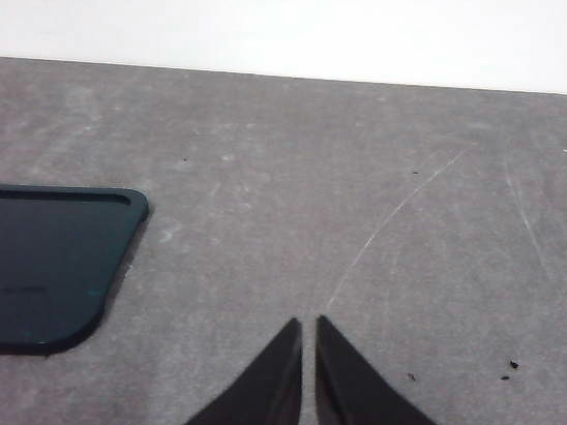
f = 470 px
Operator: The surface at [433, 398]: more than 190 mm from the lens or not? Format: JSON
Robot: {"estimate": true}
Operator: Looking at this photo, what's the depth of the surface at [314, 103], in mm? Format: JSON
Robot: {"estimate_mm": 609}
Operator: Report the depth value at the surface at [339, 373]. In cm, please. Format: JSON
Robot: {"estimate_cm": 9.0}
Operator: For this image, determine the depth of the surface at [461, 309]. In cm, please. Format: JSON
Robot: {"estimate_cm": 29.8}
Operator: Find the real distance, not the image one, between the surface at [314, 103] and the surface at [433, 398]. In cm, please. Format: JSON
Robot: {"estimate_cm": 44.1}
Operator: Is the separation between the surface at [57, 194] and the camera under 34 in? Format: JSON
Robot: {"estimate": true}
